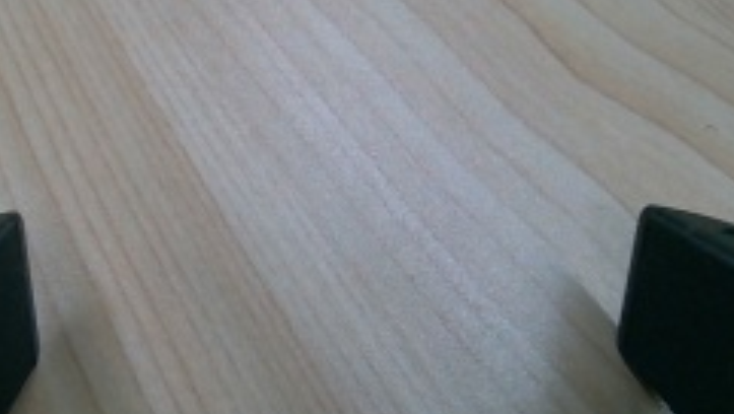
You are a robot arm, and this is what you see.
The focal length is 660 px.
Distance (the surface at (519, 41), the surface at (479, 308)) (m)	0.055
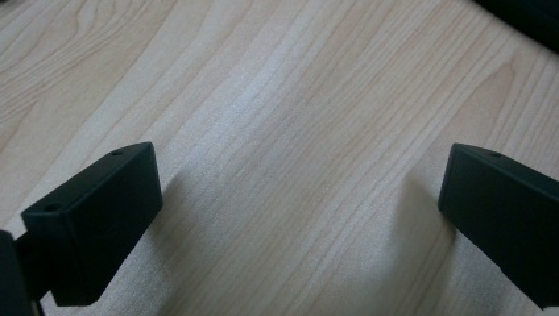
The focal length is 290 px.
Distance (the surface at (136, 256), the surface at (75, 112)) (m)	0.061
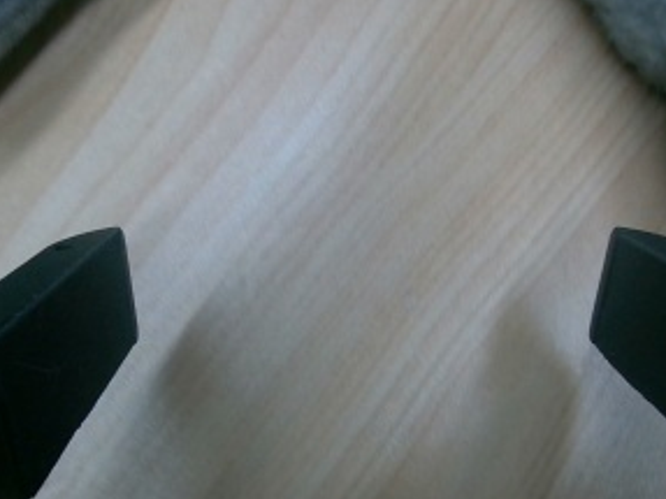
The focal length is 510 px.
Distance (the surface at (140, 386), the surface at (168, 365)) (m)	0.007
